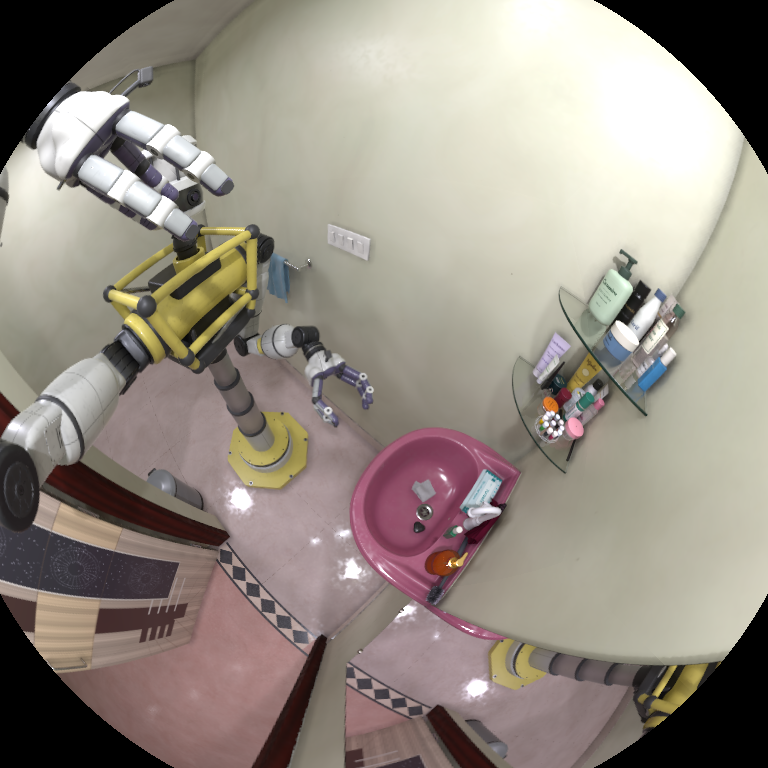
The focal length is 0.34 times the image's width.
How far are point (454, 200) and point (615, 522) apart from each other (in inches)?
28.73

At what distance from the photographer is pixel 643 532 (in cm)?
15.8

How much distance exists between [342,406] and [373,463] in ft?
3.240

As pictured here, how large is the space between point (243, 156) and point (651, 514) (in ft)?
6.159

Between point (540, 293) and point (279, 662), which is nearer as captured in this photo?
point (540, 293)

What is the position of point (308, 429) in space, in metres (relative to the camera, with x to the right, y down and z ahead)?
(-0.533, 0.321, 1.792)

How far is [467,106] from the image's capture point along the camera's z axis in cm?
33.7

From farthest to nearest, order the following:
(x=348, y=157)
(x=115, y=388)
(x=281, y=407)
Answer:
(x=281, y=407)
(x=348, y=157)
(x=115, y=388)

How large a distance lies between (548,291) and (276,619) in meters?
1.920

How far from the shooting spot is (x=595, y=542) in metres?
0.230

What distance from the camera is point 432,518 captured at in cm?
85.8

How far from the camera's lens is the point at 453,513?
0.770 metres

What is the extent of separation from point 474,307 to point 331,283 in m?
0.647

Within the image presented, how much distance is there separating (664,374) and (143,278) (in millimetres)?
2984

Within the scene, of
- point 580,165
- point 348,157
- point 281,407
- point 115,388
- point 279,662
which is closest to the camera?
point 580,165

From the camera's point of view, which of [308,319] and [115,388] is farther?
[308,319]

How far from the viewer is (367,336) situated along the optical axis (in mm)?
1117

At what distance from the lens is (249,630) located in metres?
0.901

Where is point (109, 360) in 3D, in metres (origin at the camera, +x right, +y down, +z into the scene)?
(-0.703, -0.060, 0.410)

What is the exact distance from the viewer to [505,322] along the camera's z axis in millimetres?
654

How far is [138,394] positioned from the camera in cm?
170.9

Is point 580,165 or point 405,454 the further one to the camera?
point 405,454

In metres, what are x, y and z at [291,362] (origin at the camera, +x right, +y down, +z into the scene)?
(-0.721, -0.167, 1.966)
